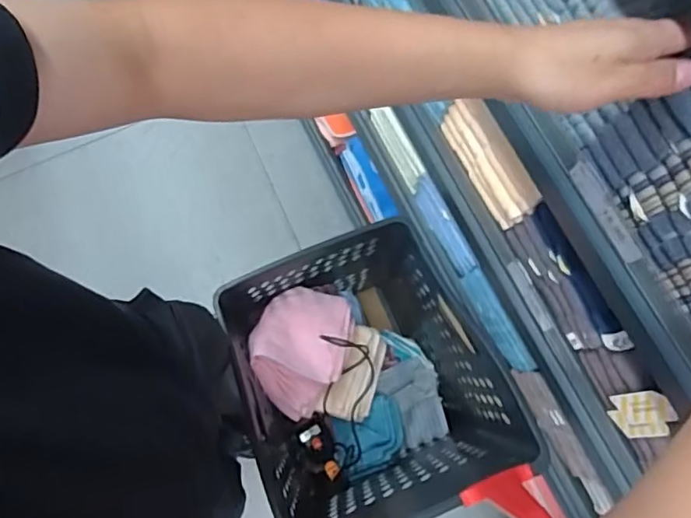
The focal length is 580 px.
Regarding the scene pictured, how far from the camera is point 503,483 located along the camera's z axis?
821 mm

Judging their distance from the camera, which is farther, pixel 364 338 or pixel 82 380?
pixel 364 338

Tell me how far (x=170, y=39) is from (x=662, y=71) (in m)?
0.308

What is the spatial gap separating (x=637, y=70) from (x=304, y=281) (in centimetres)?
87.9

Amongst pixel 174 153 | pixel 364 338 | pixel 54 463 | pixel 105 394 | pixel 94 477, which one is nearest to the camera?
pixel 54 463

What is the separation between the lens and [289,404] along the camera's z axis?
115.4cm

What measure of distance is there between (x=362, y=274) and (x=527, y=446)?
61.5 centimetres

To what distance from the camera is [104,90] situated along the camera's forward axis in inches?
13.18

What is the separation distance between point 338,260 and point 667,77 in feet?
2.755

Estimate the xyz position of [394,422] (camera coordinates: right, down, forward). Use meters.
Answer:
(0.099, 0.338, 1.206)

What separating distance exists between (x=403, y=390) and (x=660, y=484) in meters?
0.912

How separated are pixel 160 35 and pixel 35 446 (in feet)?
0.784

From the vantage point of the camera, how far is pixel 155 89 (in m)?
0.351

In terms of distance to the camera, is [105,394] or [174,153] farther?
[174,153]

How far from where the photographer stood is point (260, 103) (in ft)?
1.248

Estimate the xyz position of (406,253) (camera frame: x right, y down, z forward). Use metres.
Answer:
(0.128, -0.011, 1.243)

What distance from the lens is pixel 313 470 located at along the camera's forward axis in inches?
49.68

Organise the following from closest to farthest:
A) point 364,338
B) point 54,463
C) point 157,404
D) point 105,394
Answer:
point 54,463 → point 105,394 → point 157,404 → point 364,338

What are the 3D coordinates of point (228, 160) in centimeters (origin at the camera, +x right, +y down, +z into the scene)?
(-36.4, -30.5, 177.9)

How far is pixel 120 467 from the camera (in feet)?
1.177

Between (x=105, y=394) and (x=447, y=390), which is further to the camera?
(x=447, y=390)

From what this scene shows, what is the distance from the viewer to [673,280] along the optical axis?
51.9 centimetres

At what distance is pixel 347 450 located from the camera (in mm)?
1150
